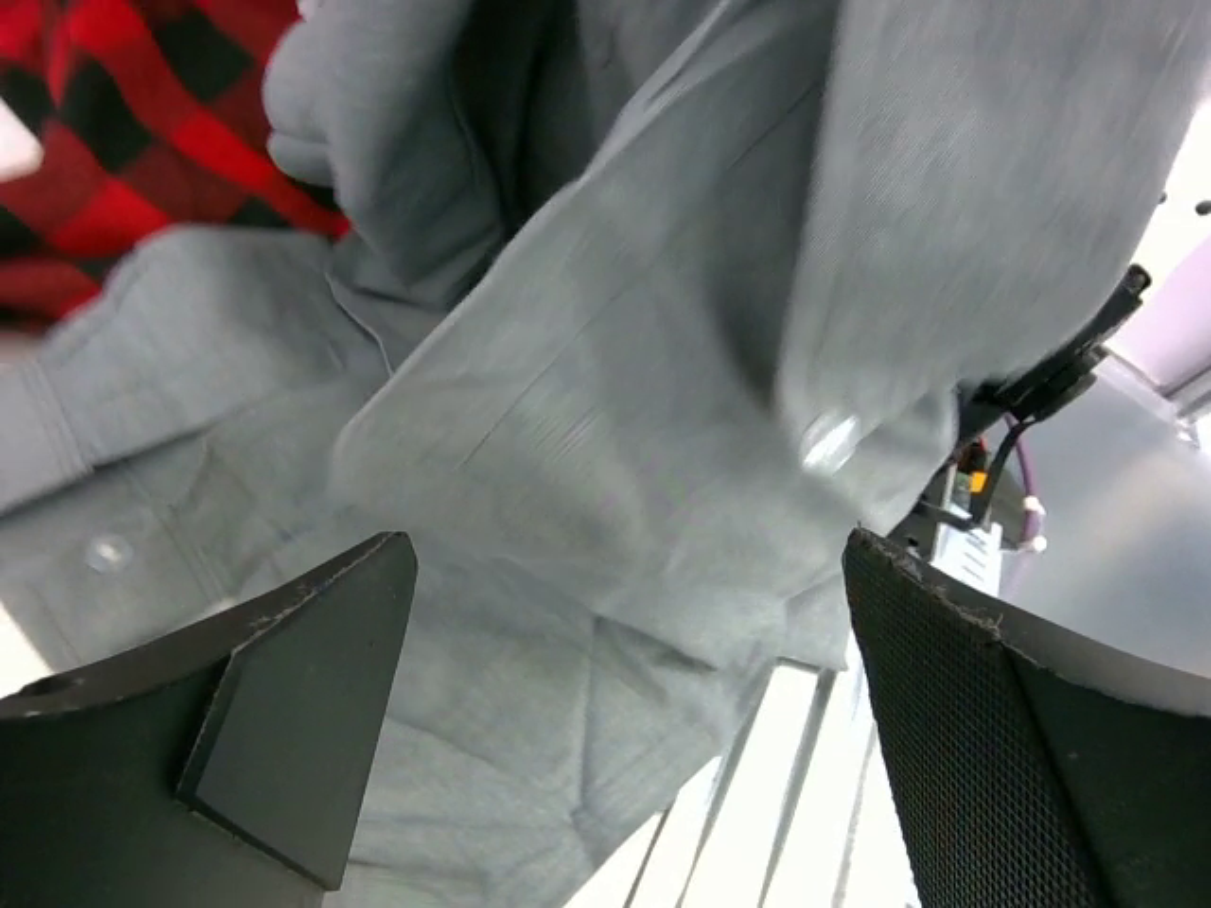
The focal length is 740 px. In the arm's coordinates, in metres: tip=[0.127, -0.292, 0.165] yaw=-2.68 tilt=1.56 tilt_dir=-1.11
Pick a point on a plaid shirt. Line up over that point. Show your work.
Plaid shirt: at (137, 93)
Spot straight below the gripper: (451, 763)
Offset right in the picture ≈ -0.191 m
Offset up in the picture ≈ 0.246 m
Picture right, in the arm's axes = (cos(yaw), sin(yaw)) = (cos(-2.68), sin(-2.68)) = (-0.895, -0.445)
Picture up, in the arm's axes = (-sin(yaw), cos(yaw)) = (0.445, -0.895)
Move = offset right × picture right + offset up × picture up = -0.191 × (-0.895, -0.445) + 0.246 × (0.445, -0.895) = (0.280, -0.135) m
Goal = tip + move = (0.127, -0.292) + (0.280, -0.135) = (0.407, -0.427) m
Length of the move = √(0.280² + (-0.135)²) = 0.311 m
Lined up before the move (within 0.02 m)? 0.311 ≥ 0.02, so no
